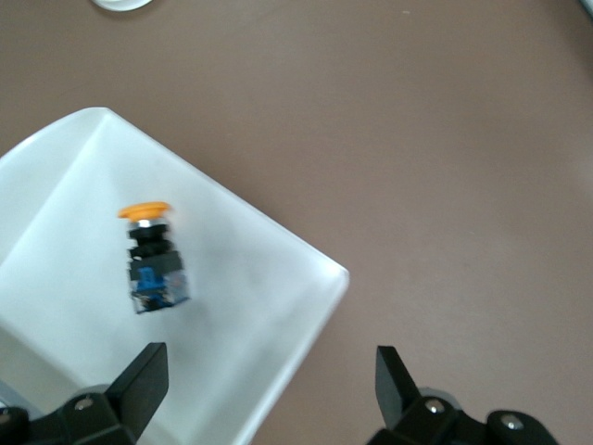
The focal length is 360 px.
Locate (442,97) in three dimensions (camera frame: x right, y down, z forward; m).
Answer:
(0.198, -0.174, 0.492)

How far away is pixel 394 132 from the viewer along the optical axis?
49.6 centimetres

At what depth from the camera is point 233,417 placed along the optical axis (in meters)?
0.284

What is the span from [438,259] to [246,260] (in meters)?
0.292

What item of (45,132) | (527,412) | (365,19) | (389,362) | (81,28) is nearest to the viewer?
(389,362)

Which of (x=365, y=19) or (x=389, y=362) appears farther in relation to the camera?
(x=365, y=19)

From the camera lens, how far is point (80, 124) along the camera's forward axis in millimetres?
298

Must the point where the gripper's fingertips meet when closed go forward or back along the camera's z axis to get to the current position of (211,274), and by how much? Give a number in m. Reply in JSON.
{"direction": "forward", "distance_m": 0.130}

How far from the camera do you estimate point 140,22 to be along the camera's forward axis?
0.558 m

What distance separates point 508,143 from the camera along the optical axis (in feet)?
1.562

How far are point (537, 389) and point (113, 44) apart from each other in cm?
77.7

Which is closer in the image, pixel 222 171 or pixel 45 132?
pixel 45 132

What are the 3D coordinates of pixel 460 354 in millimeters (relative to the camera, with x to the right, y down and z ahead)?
(209, 169, 460)

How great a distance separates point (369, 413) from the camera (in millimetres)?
467

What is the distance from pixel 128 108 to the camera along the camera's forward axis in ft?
1.794

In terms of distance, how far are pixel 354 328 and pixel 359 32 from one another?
417 millimetres

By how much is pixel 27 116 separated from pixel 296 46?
0.441 metres

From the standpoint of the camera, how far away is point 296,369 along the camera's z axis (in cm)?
48.4

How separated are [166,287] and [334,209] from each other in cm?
28.5

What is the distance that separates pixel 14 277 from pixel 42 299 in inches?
1.29

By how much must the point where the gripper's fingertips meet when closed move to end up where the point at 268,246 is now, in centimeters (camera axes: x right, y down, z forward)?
(-1.4, -4.2, 12.7)

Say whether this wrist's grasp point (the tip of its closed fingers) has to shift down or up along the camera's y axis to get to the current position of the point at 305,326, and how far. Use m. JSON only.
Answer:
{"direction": "down", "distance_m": 0.021}

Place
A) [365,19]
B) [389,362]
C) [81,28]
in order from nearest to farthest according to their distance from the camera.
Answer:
[389,362] < [365,19] < [81,28]

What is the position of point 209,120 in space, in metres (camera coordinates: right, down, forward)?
(-0.131, -0.152, 0.529)

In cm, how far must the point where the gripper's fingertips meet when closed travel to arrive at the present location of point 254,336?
13.0

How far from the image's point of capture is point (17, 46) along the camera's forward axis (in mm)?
581
